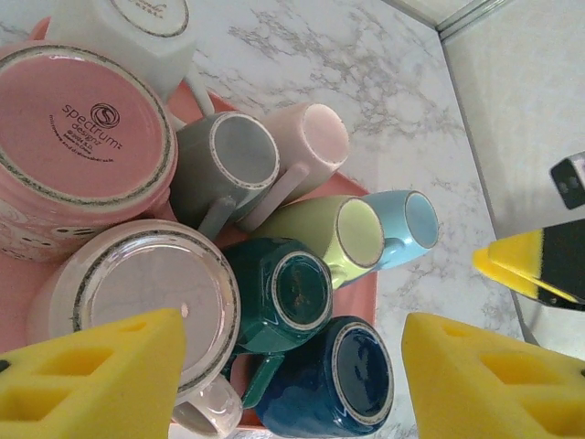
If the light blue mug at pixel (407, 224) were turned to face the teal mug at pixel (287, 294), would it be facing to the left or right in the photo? left
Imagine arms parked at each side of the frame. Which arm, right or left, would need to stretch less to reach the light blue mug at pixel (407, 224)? right
